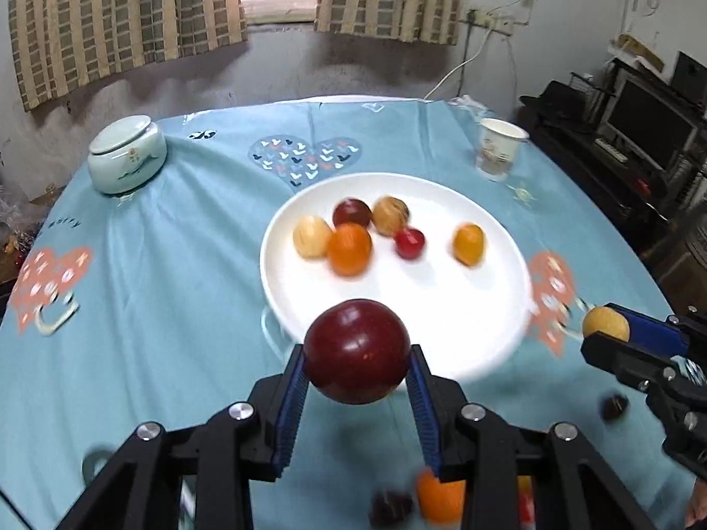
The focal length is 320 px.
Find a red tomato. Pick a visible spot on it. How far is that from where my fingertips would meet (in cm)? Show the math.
Where the fingertips would meet: pixel (355, 353), depth ≈ 13.1 cm
Red tomato: pixel (408, 240), depth ≈ 30.3 cm
Ahead = object depth − fingertip depth = 30.3 − 13.1 = 17.2 cm
Right of the fingertips ≈ 5.1 cm
Down from the fingertips ≈ -6.4 cm
Distance = √(ahead² + right² + down²) = √(17.2² + 5.1² + (-6.4)²) = 19.0 cm
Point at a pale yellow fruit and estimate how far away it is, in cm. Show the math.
Location: (311, 235)
Edges: (304, 257), (317, 216)
Size in pixels = √((317 − 304)² + (257 − 216)²) = 43 px
Physical size ≈ 4.1 cm
Distance from the camera = focal length × physical size / size in pixels = 320 × 4.1 / 43 = 30.5 cm
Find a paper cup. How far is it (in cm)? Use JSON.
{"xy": [503, 137], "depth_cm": 38.6}
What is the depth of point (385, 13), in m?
0.680
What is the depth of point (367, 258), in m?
0.282
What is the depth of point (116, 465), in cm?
4.8
